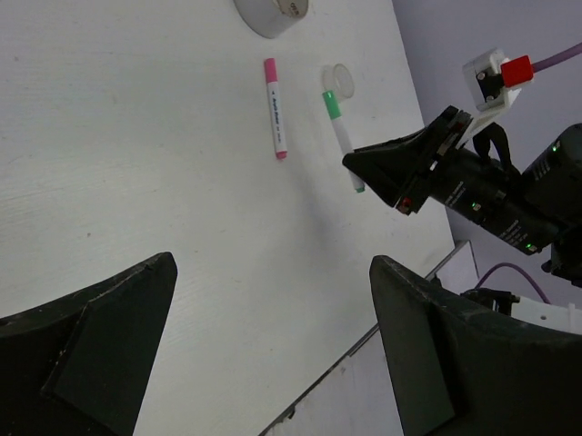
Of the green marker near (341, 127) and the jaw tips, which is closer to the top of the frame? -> the green marker near (341, 127)
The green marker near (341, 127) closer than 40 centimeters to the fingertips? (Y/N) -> Y
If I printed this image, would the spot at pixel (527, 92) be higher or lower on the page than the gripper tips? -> higher
